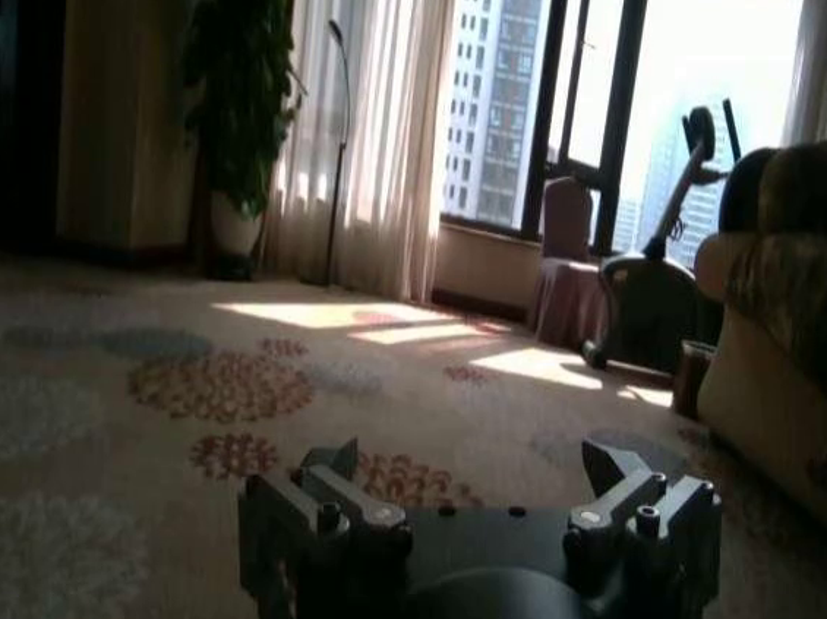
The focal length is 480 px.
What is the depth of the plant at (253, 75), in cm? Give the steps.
Actual size ≈ 64.6 cm
Edges: (184, 83), (293, 71)
Size in the image = √((293 − 184)² + (83 − 71)²) = 110 px
Distance = focal length × actual size ÷ size in the image = 480 × 64.6 ÷ 110 = 281.9 cm
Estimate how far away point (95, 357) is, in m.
1.56
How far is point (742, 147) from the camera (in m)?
3.68
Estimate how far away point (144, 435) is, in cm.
120.0
